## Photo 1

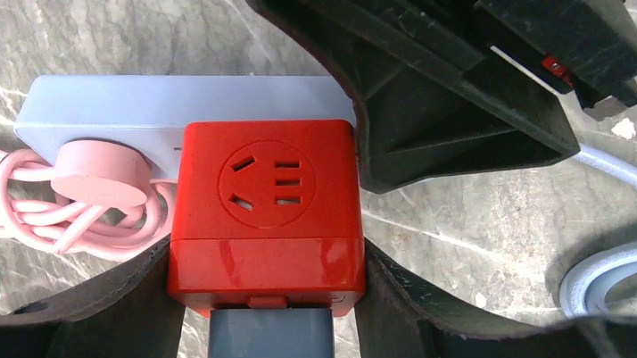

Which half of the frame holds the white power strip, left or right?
left

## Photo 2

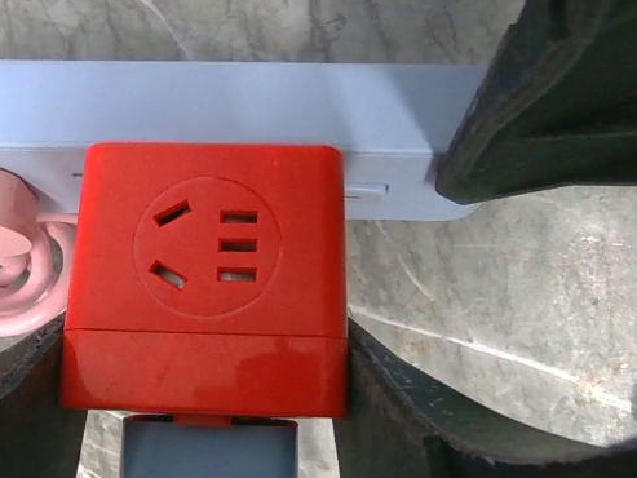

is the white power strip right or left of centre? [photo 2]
left

